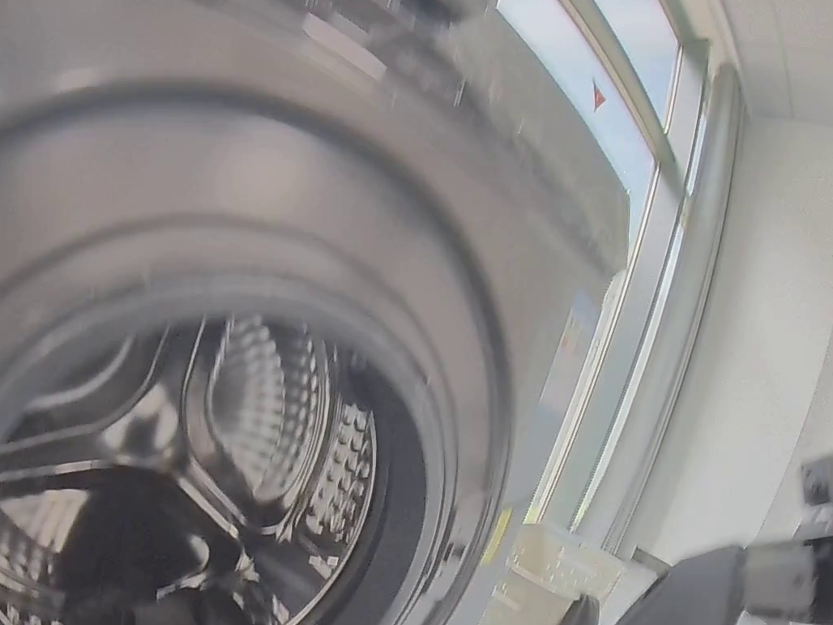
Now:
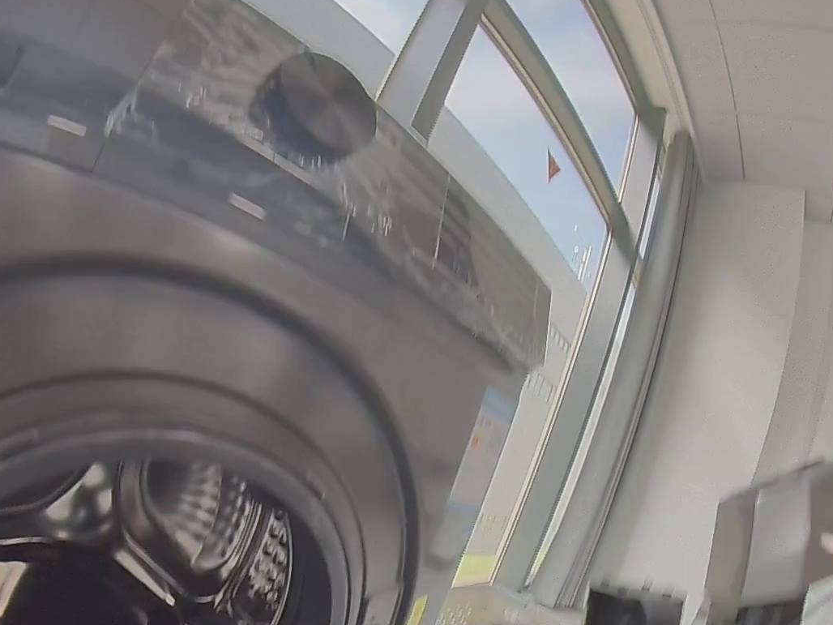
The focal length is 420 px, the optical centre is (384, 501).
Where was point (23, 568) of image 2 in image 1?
[82, 498]
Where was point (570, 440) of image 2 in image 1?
[617, 384]
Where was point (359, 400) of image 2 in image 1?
[466, 278]
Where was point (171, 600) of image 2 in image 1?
[234, 531]
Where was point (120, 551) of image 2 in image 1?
[182, 477]
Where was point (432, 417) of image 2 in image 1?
[531, 309]
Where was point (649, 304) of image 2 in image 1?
[698, 244]
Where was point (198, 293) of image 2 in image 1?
[314, 140]
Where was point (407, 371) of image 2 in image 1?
[511, 254]
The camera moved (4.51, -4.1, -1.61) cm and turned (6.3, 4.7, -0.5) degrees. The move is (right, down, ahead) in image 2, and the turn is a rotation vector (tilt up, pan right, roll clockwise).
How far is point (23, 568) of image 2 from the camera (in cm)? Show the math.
In image 1: (82, 498)
Lens distortion: too large to triangulate
Estimated depth ≈ 38.6 cm
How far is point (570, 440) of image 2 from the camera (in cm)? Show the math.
In image 1: (617, 384)
Lens distortion: too large to triangulate
Estimated depth ≈ 194.3 cm
